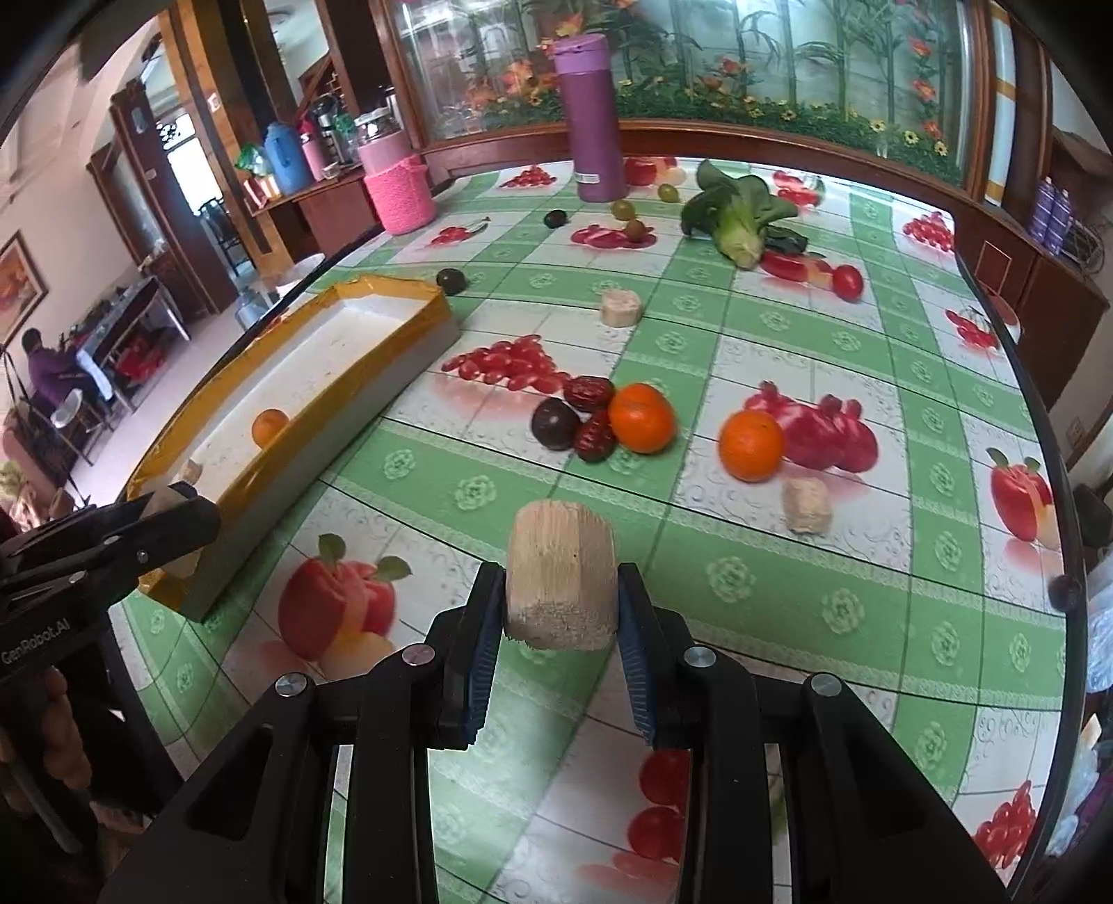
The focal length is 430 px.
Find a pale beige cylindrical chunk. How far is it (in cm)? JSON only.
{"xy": [562, 585], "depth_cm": 9.9}
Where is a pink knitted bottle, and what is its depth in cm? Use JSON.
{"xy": [401, 188], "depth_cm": 44.5}
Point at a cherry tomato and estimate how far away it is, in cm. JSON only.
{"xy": [847, 280], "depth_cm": 26.7}
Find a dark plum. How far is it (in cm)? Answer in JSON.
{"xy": [555, 425], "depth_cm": 22.1}
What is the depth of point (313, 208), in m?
1.314
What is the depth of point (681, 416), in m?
0.233
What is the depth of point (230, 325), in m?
2.442
